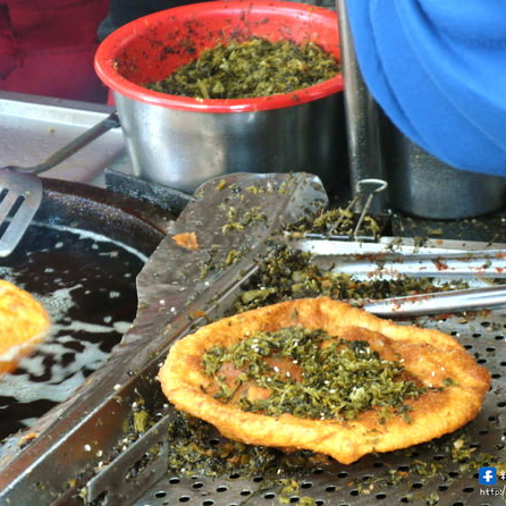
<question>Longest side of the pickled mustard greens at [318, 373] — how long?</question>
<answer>13.0 cm.</answer>
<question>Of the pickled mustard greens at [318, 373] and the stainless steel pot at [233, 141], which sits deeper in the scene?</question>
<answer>The stainless steel pot.</answer>
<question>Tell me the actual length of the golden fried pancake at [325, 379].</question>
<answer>18.9 cm.</answer>
